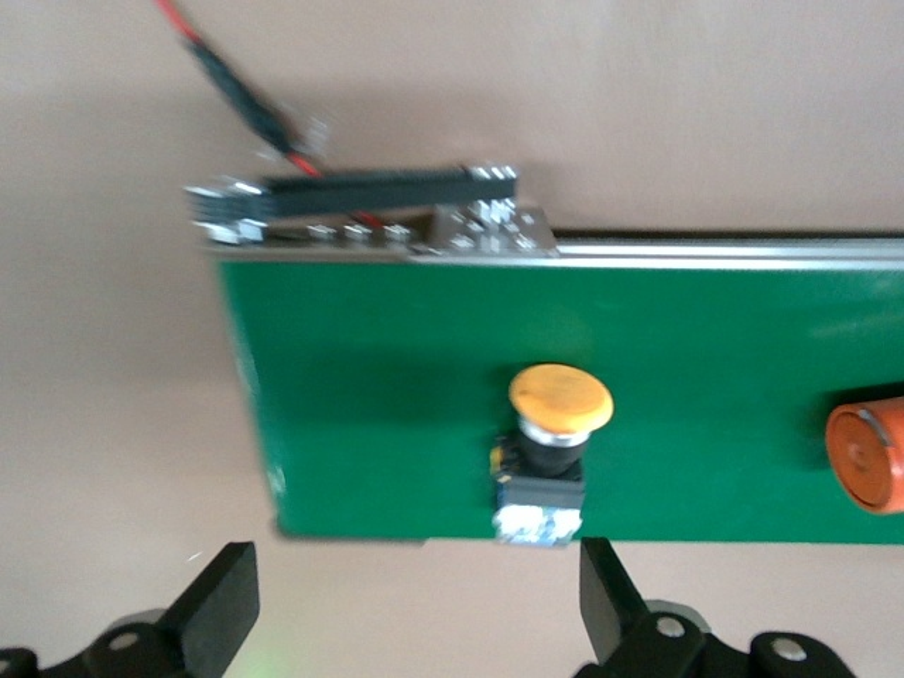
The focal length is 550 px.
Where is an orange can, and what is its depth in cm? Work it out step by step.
Position in the image: (865, 431)
Opposite edges: (865, 403), (865, 509)
Size in pixels = 509 - 403 = 106 px
True size ≈ 4.3 cm
Depth = focal length × true size / size in pixels = 550 × 4.3 / 106 = 22.3 cm
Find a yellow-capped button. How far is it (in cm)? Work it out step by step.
Position in the image: (560, 399)
Opposite edges: (516, 376), (607, 421)
Size in pixels = √((607 - 516)² + (421 - 376)²) = 102 px
True size ≈ 4.0 cm
Depth = focal length × true size / size in pixels = 550 × 4.0 / 102 = 21.6 cm
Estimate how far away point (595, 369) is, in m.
0.226
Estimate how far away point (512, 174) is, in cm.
22.2
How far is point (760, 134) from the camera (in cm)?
24.5
